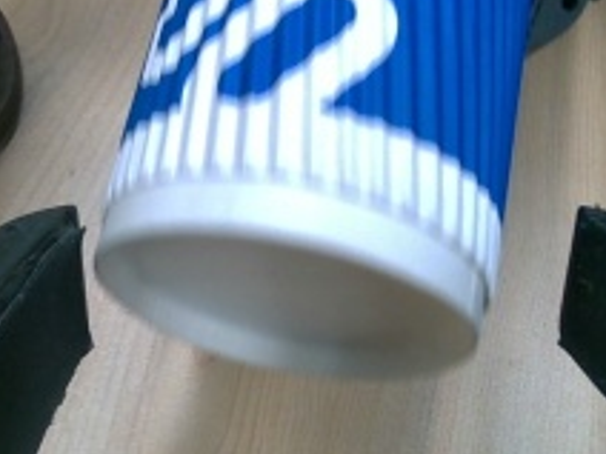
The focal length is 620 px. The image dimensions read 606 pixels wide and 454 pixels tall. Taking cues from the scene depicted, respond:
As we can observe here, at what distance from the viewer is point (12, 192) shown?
0.191 m

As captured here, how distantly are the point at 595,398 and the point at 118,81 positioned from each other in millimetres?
189

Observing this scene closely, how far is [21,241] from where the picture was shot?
0.079m

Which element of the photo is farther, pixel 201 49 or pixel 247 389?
pixel 247 389

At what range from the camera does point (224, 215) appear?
0.072 m

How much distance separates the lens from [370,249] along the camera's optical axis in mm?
73

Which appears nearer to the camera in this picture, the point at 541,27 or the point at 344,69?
the point at 344,69

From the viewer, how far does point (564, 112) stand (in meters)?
0.250

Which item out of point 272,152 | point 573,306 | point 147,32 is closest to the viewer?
point 272,152

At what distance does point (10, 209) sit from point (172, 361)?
0.071 meters

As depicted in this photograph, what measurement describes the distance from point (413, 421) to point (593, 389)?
59 millimetres

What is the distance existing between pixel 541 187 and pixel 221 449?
5.72 inches

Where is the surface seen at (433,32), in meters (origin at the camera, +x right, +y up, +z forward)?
(0.017, 0.025, 0.080)

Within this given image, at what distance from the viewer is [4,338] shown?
0.067 metres

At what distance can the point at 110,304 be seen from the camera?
0.181 m

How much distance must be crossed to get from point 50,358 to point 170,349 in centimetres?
10.1

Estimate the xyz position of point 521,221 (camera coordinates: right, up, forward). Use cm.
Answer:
(7.6, 0.2, 22.2)

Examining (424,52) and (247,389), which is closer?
(424,52)

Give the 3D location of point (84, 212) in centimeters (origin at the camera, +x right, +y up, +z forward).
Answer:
(-7.0, 0.5, 19.3)

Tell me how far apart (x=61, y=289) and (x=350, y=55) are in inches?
1.95

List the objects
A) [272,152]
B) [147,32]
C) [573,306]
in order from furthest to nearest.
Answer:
[147,32] > [573,306] > [272,152]

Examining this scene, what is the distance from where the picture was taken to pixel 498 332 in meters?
0.200

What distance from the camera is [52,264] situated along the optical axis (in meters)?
0.080
